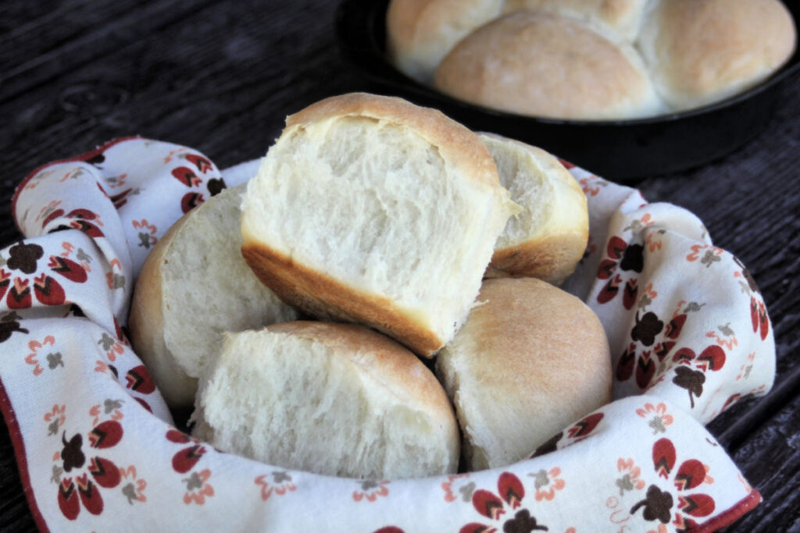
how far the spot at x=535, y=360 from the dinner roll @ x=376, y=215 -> 0.063 meters
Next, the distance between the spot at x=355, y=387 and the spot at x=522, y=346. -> 0.055 meters
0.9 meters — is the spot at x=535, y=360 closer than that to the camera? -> yes
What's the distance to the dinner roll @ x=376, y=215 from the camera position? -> 0.372 meters
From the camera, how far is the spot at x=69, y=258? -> 0.389 meters
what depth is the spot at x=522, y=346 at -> 0.370 meters
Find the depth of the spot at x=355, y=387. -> 0.347 meters
